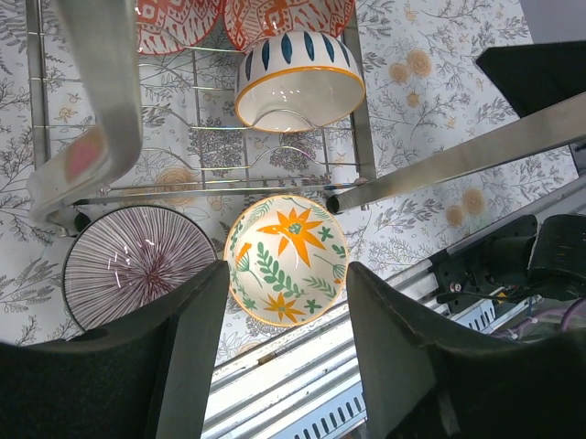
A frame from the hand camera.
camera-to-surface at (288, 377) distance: 37.6 cm.
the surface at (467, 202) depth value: 48.7 cm.
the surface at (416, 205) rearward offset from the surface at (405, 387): 37.9 cm.
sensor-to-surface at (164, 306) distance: 9.4 cm.
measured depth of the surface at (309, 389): 38.3 cm.
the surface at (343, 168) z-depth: 42.2 cm.
